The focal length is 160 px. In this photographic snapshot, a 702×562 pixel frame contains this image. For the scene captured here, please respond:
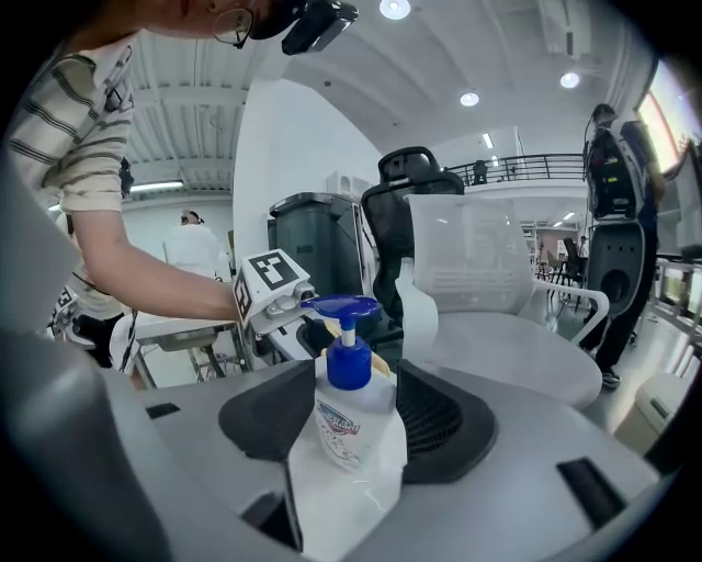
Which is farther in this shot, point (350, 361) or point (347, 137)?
point (347, 137)

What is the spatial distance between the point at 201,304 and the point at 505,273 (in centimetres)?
75.7

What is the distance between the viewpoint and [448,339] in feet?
1.166

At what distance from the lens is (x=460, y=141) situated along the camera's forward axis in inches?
137.67

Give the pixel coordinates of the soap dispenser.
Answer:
(348, 428)

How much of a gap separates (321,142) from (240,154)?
1684 mm

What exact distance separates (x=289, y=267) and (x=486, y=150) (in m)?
6.157

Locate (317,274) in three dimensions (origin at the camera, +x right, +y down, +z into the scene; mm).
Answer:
(-192, -29, 918)

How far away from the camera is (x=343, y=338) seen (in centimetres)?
10.5

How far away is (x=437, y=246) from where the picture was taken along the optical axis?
1.586 ft

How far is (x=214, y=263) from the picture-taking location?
62.5 centimetres

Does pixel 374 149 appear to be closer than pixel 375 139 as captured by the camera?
Yes

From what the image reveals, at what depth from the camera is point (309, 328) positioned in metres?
0.196

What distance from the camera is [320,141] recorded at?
6.656 feet

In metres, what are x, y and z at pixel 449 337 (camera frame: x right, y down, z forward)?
(0.239, 0.141, 0.363)

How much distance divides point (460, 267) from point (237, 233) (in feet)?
4.087

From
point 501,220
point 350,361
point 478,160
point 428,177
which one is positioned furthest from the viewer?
point 478,160

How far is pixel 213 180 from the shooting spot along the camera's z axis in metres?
2.558
